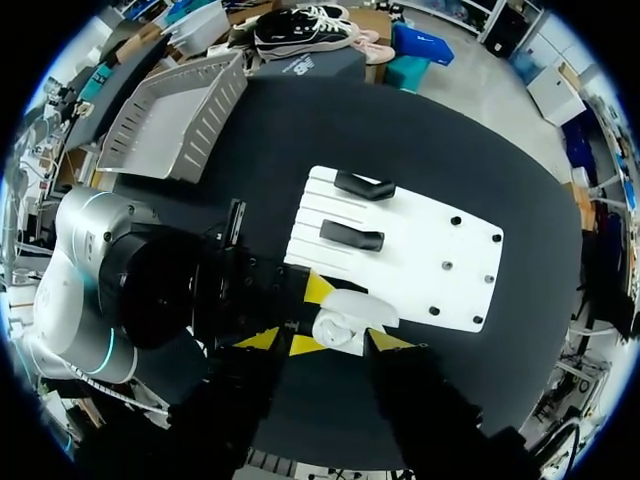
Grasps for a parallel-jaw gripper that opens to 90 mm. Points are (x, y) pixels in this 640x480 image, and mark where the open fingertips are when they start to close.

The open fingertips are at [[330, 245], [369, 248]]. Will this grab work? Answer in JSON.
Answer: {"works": false, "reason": "too_narrow"}

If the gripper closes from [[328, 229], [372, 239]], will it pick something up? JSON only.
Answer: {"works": false, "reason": "too_narrow"}

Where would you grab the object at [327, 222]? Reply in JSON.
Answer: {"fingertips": [[345, 255], [354, 220]]}

